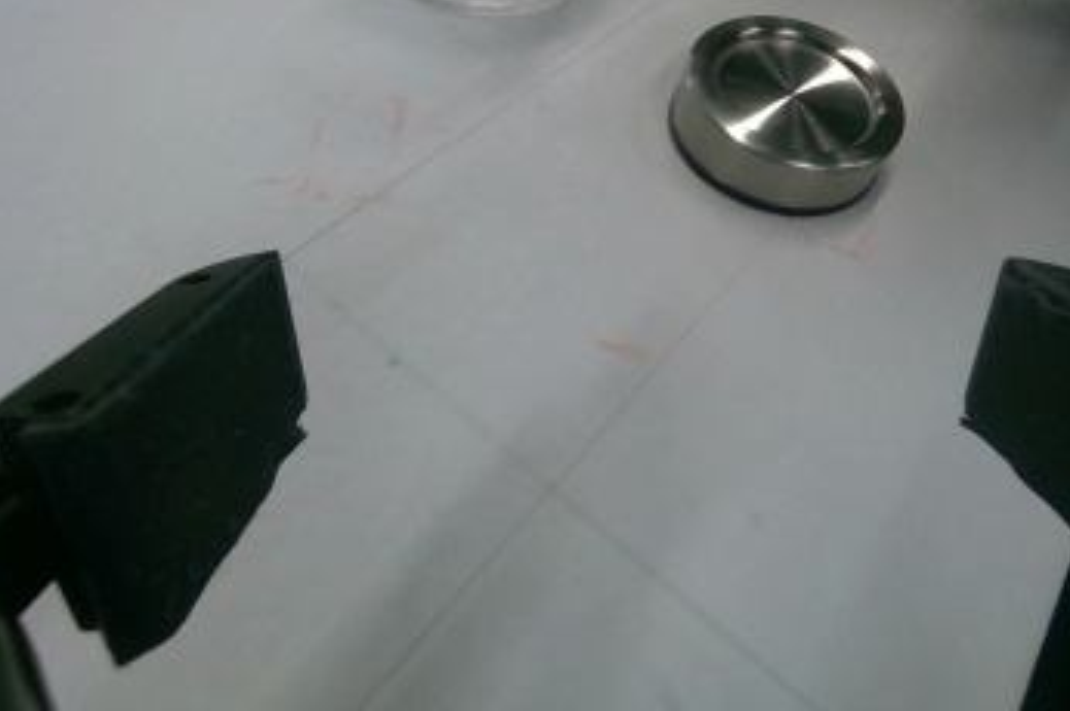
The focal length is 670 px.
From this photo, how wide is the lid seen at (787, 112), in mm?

about 69 mm

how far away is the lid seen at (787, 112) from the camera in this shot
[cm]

about 21.2 cm

